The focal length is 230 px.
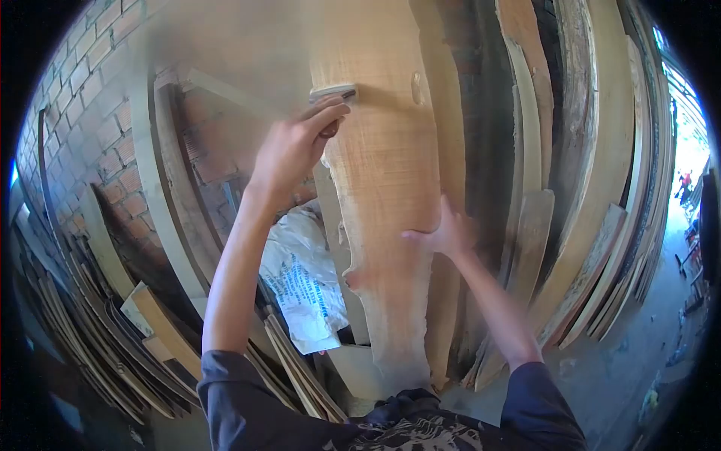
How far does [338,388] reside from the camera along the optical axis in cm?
123.4

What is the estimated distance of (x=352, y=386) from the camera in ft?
3.768

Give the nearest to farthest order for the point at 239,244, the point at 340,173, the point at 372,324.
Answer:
the point at 239,244 < the point at 340,173 < the point at 372,324

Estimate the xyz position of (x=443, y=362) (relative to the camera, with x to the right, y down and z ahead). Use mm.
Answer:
(353, 609, 893)

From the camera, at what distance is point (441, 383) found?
102.6 cm

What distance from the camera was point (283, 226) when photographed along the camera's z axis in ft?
2.939

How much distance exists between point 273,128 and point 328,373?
4.751ft

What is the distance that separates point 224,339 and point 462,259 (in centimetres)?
43.9

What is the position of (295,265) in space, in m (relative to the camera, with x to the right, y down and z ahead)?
(-0.301, 0.156, 0.950)

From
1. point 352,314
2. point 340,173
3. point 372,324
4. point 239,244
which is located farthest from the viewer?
point 352,314

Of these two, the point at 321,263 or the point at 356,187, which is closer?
the point at 356,187

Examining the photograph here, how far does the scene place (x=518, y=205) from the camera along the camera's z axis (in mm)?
540

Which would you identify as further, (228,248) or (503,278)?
(503,278)

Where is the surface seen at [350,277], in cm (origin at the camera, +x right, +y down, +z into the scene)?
(-3.8, 11.7, 55.0)

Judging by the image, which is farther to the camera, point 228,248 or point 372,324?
point 372,324

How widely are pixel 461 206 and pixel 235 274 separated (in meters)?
0.492

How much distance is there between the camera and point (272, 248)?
2.932ft

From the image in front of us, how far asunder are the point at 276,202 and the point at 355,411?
153.4 cm

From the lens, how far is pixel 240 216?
0.822 feet

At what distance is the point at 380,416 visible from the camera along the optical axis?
47.4 centimetres

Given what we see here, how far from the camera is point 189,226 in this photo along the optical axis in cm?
68.4

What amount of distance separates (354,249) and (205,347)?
1.168ft

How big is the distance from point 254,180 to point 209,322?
0.197 m
